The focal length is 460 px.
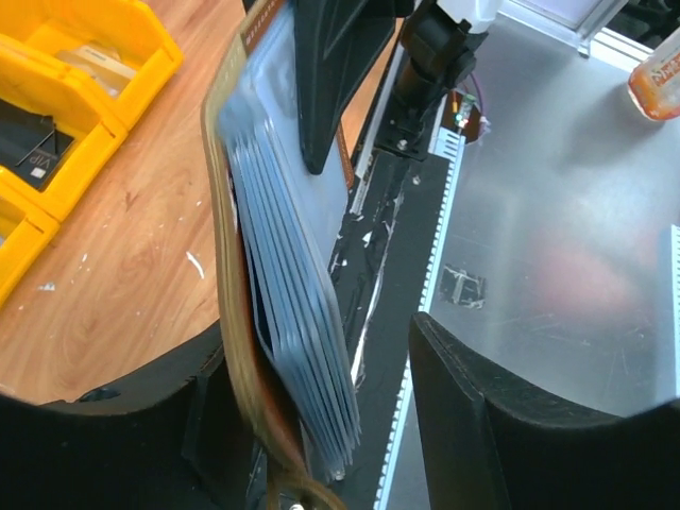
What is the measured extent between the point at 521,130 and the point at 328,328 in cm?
64.5

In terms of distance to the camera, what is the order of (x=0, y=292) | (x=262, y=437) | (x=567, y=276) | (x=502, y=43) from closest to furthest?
(x=262, y=437)
(x=0, y=292)
(x=567, y=276)
(x=502, y=43)

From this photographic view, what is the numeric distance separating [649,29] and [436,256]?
2272 millimetres

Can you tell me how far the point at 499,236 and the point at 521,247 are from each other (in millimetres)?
31

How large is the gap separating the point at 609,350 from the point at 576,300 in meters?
0.070

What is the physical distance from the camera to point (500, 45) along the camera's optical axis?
72.2 cm

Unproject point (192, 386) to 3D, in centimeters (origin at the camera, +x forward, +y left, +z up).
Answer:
(8.4, 2.7, -2.4)

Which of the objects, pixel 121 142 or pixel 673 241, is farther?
pixel 673 241

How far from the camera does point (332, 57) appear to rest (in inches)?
6.18

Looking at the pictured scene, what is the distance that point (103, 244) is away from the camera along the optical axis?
46.0 centimetres

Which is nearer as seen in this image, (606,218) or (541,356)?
(541,356)

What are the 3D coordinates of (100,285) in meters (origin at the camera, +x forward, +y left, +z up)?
(0.445, 0.233, -0.030)

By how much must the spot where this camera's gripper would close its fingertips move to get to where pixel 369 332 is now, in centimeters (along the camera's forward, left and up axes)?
(34.1, -3.1, -6.2)

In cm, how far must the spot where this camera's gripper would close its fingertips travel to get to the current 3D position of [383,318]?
35.7

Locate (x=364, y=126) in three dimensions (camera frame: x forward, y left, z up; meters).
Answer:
(0.596, -0.032, 0.166)

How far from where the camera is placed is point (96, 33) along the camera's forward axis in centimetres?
53.2

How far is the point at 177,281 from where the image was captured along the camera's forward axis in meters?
0.464

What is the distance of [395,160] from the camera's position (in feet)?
1.919

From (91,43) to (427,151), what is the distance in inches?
16.83

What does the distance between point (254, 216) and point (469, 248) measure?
1.617 feet

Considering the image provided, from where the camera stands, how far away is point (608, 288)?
592mm

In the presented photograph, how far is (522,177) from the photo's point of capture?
628 millimetres

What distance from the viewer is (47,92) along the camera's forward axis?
17.86 inches

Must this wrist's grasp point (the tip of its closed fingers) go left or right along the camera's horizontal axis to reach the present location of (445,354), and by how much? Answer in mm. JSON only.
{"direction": "right", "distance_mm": 24}

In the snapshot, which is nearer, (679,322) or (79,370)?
(79,370)

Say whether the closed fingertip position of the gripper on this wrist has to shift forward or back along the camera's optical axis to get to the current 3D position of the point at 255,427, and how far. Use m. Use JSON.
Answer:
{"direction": "back", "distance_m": 0.049}

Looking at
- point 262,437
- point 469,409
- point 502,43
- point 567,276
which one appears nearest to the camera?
point 469,409
